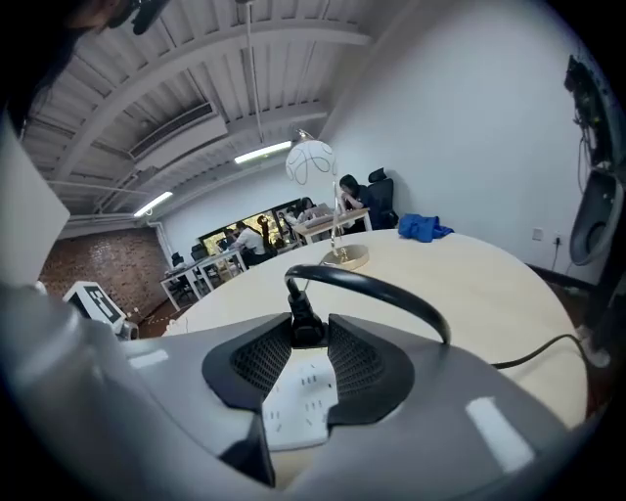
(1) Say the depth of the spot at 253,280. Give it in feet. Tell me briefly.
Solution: It's roughly 1.8 ft from the lens.
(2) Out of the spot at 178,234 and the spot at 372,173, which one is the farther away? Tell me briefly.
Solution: The spot at 178,234 is the farther one.
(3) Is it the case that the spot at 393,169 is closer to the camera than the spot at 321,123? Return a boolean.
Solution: true
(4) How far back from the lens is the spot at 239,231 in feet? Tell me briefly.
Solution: It's roughly 7.6 ft from the lens.
